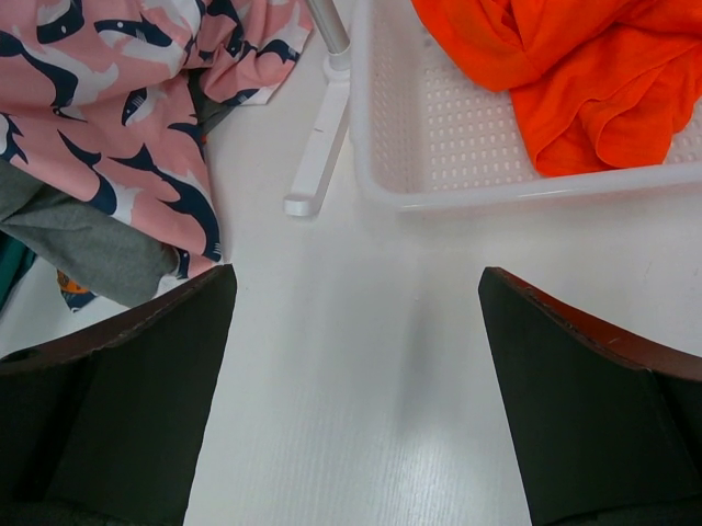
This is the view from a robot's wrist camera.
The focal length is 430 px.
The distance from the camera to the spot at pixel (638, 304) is 30.2 centimeters.
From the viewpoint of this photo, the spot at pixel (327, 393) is 34.5 centimeters away.
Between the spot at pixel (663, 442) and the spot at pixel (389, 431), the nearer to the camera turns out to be the spot at pixel (663, 442).
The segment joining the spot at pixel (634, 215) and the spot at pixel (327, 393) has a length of 27.3 centimeters.
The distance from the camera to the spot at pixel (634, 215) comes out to 32.5 centimeters.
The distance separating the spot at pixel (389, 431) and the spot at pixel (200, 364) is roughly 23.8 centimeters.
